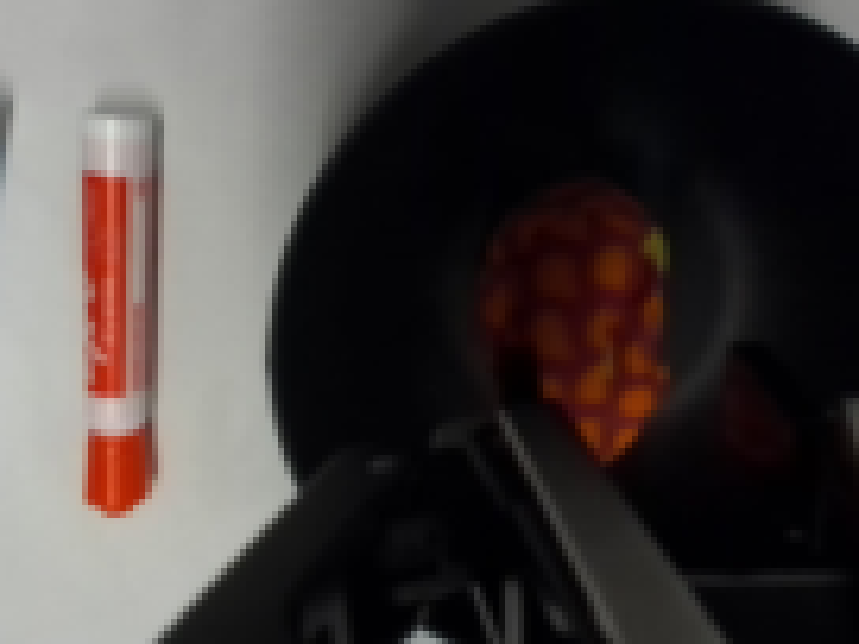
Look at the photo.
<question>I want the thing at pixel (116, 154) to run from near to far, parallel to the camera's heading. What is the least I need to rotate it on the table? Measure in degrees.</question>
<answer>6°</answer>
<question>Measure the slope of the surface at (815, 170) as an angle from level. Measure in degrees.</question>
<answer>65°</answer>
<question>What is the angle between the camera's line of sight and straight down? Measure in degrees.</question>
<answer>18°</answer>
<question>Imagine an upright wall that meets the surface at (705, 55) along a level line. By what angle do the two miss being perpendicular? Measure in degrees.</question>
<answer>70°</answer>
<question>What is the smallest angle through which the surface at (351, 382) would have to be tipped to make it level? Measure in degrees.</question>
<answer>64°</answer>
